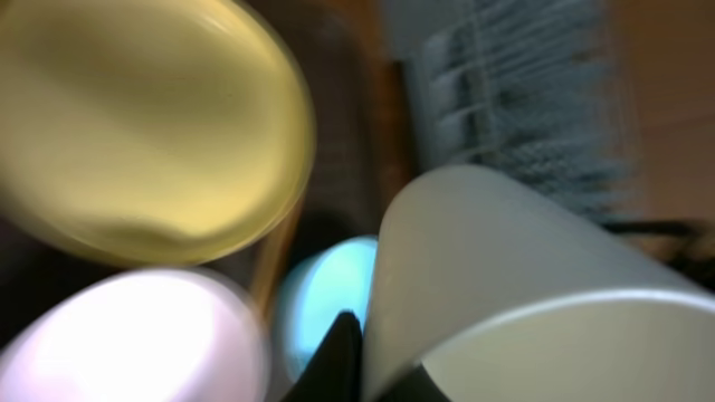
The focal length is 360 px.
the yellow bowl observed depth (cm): 22
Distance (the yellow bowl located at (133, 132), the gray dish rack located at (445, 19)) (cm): 28
